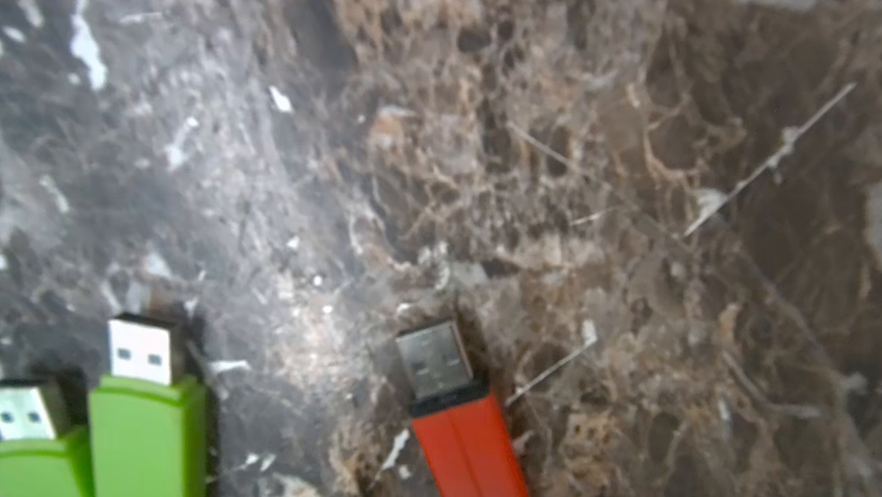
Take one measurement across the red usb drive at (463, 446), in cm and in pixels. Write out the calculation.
True size ≈ 1.7 cm
Edges: (426, 458), (507, 432)
Size in pixels = √((507 − 426)² + (458 − 432)²) = 85 px
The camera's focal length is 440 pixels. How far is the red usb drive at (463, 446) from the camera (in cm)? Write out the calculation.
Depth = focal length × true size ÷ size in pixels = 440 × 1.7 ÷ 85 = 8.8 cm
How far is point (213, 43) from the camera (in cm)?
7.6
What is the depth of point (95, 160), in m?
0.082
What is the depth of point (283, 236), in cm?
8.5
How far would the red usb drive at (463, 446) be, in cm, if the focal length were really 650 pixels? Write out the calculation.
Depth = focal length × true size ÷ size in pixels = 650 × 1.7 ÷ 85 = 13.0 cm
